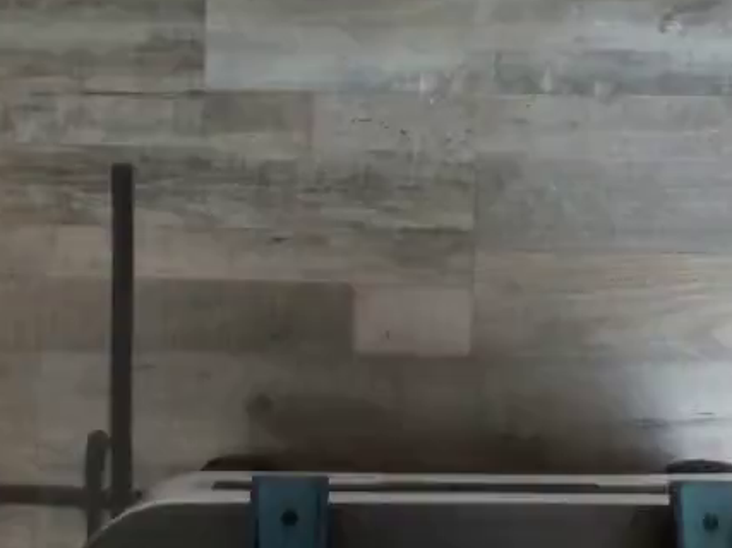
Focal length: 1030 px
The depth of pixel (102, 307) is 94 centimeters.
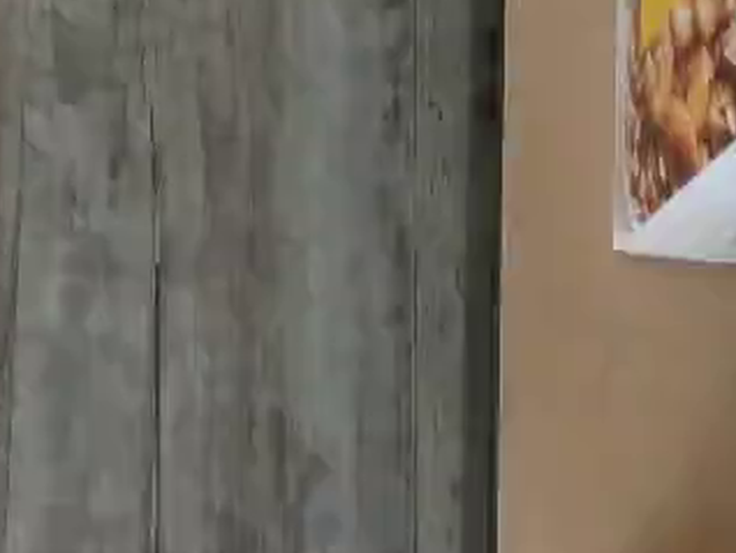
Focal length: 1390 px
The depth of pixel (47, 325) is 47 centimeters.
